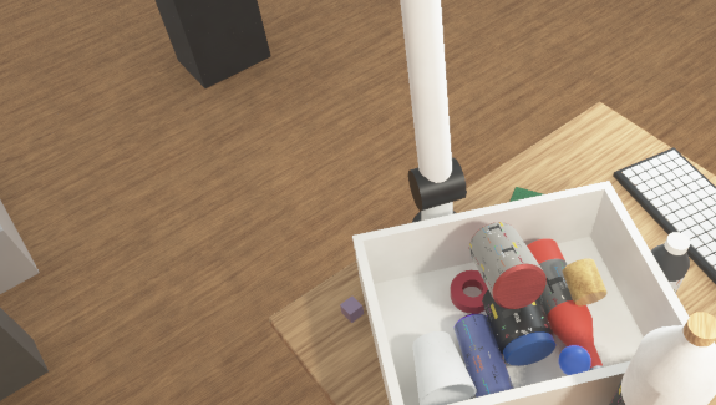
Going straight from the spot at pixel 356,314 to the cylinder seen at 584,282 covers 34.1 cm.
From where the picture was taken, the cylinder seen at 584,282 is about 88.5 cm away.
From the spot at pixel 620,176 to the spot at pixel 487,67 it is 153.8 cm.
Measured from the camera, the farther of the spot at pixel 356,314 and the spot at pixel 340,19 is the spot at pixel 340,19.
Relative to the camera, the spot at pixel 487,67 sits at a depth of 258.4 cm.
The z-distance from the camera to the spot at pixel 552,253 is 97.5 cm.
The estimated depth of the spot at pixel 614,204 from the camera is 95.1 cm.
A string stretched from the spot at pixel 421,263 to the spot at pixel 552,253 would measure 20.2 cm.
